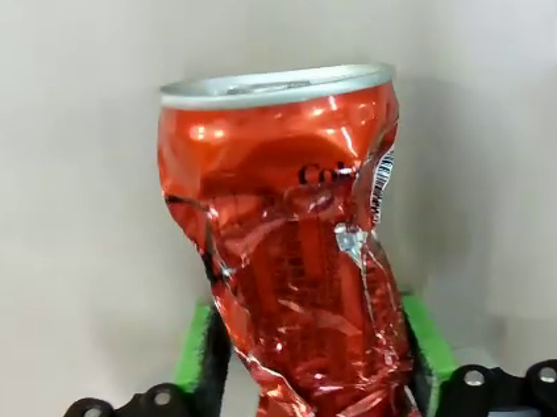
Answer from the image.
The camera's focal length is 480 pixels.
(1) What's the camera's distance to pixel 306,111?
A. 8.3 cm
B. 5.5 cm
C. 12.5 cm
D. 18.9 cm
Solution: A.
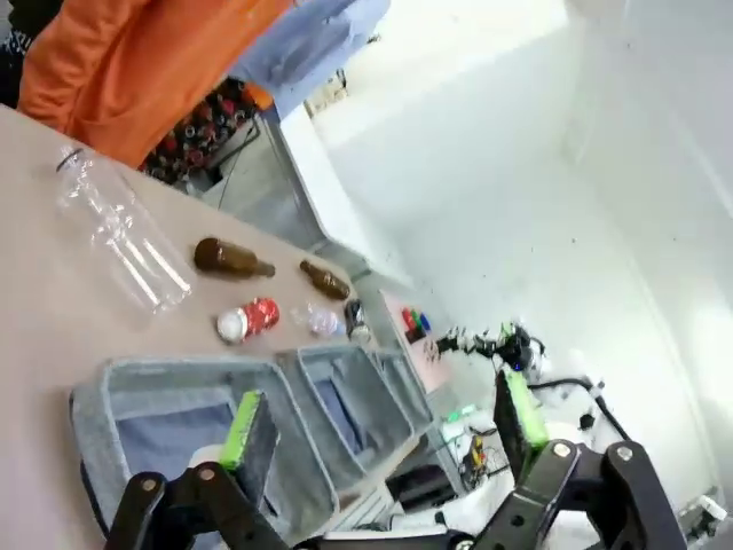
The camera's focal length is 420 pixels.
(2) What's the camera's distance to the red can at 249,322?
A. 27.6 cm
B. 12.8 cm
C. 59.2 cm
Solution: C.
